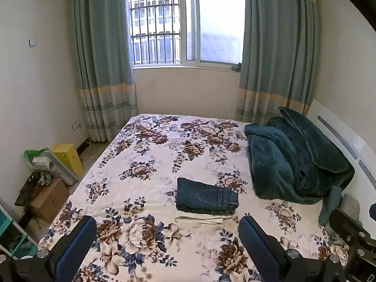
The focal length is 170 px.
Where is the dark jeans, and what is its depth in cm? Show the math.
Position in the image: (206, 198)
Edges: (176, 193), (239, 202)
Apparent size = √((239 - 176)² + (202 - 193)²) = 64 px
True size ≈ 29.8 cm
Distance = focal length · true size / apparent size = 170 · 29.8 / 64 = 79.2 cm
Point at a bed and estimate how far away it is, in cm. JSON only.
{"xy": [154, 158], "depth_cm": 112.7}
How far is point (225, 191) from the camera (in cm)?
78.9
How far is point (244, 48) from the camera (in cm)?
117.2
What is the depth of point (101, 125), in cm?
201.4
